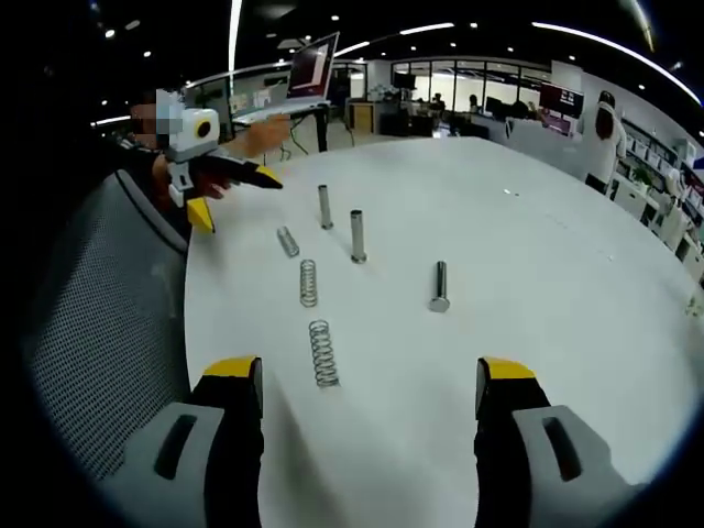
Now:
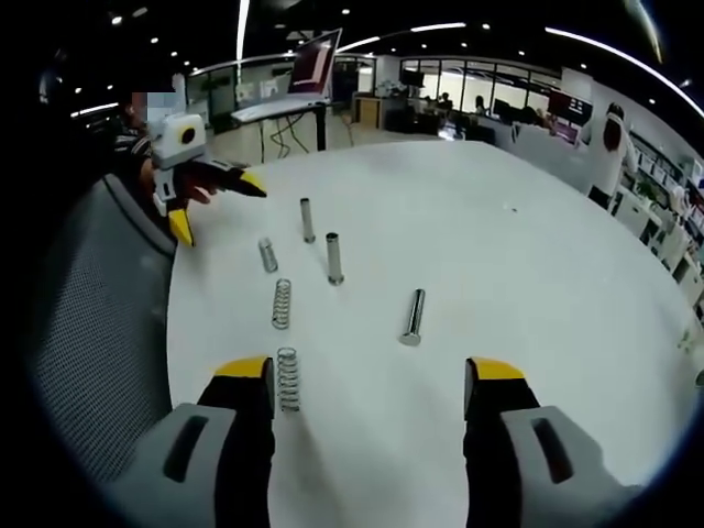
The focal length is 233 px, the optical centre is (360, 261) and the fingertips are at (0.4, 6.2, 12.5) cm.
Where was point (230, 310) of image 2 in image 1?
[253, 294]
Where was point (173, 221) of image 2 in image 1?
[192, 209]
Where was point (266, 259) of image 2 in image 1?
[287, 244]
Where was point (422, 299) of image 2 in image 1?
[445, 269]
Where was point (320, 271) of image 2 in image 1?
[342, 251]
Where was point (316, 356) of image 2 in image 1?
[346, 330]
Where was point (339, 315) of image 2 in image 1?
[366, 289]
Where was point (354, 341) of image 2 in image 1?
[384, 311]
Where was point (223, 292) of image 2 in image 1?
[245, 278]
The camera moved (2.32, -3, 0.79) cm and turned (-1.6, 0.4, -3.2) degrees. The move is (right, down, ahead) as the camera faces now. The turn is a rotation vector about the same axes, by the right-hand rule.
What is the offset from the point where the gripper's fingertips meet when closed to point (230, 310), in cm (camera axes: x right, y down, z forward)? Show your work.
Same point in image 1: (253, 294)
Lens distortion: too large to triangulate
Estimated depth ~ 21.4 cm
Right of the camera ~ -13.7 cm
Down from the camera ~ 5.2 cm
From the fingertips = (right, down, depth) - fingertips = (-13.7, 5.2, 21.4) - (0.4, 6.2, 12.5) = (-14.1, -1.0, 8.9) cm
Would the fingertips close on that exact spot? no
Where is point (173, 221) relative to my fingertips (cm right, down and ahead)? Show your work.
Same point in image 1: (192, 209)
Lens distortion: too large to triangulate
Estimated depth ~ 19.4 cm
Right of the camera ~ -20.9 cm
Down from the camera ~ -4.4 cm
From the fingertips = (right, down, depth) - fingertips = (-20.9, -4.4, 19.4) - (0.4, 6.2, 12.5) = (-21.3, -10.6, 6.9) cm
Would the fingertips close on that exact spot? no
